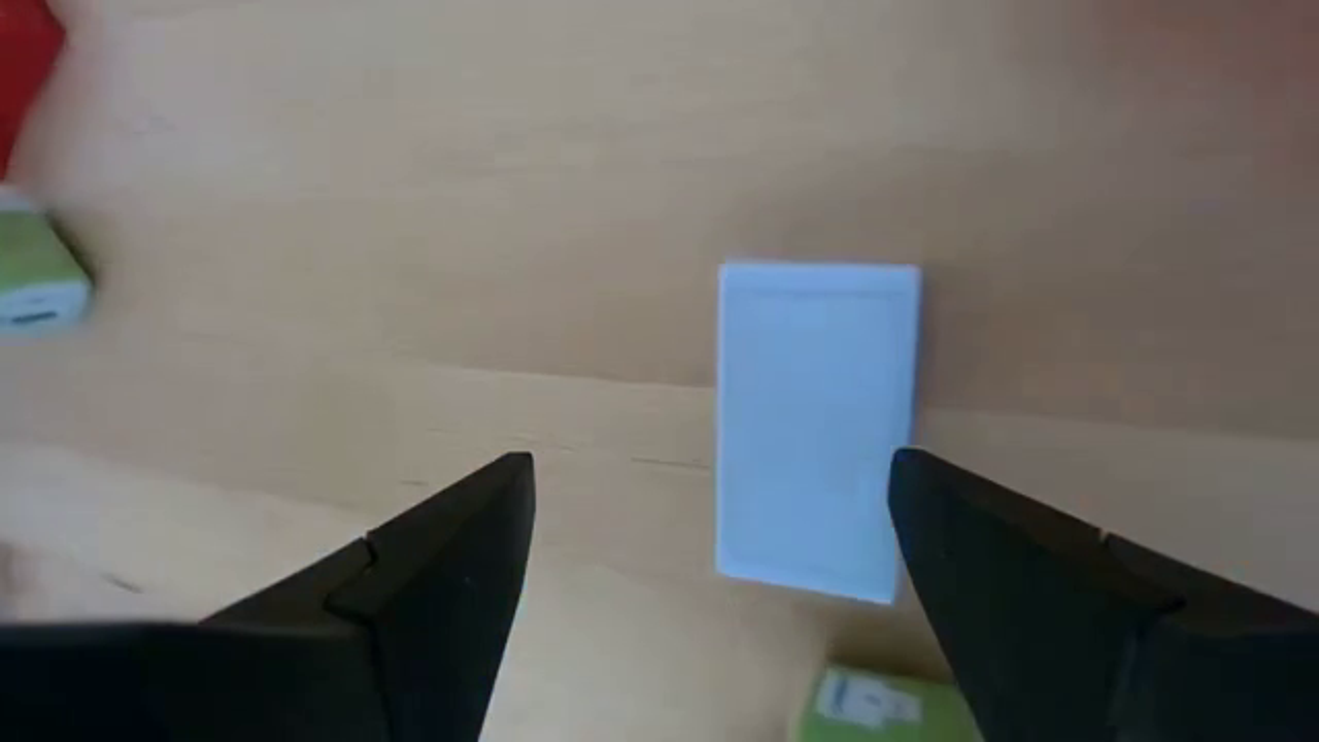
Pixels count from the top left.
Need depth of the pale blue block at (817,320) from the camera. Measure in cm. 11.4
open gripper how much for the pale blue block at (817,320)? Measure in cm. 3.3
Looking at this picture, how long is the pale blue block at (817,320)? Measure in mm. 59
